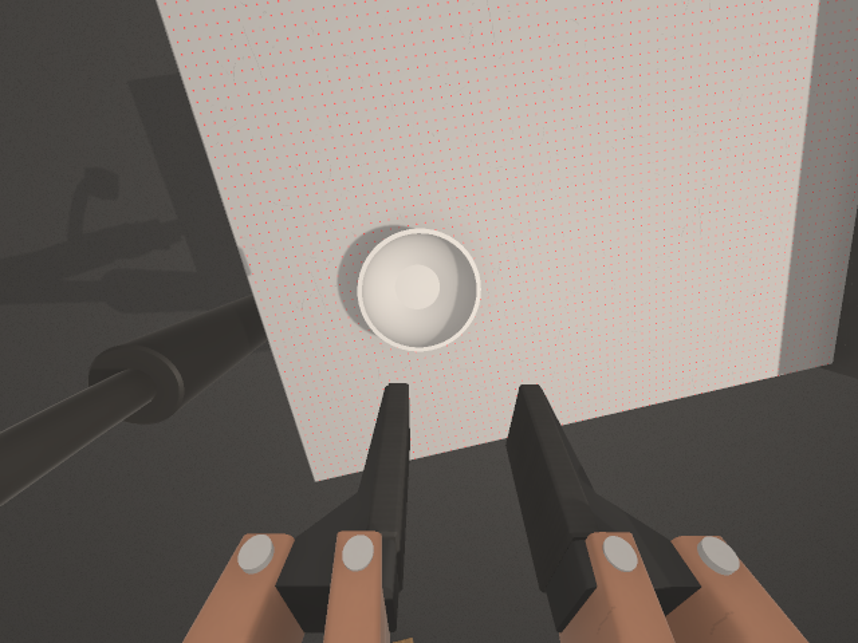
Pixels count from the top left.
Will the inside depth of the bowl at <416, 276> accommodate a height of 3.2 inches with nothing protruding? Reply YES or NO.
NO
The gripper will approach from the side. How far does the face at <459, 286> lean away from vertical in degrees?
47 degrees
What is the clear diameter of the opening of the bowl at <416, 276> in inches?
4.4 inches
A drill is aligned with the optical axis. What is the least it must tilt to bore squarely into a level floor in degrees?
15 degrees
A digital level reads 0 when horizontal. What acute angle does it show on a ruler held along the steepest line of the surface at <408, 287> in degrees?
0 degrees
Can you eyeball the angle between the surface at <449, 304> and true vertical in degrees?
53 degrees
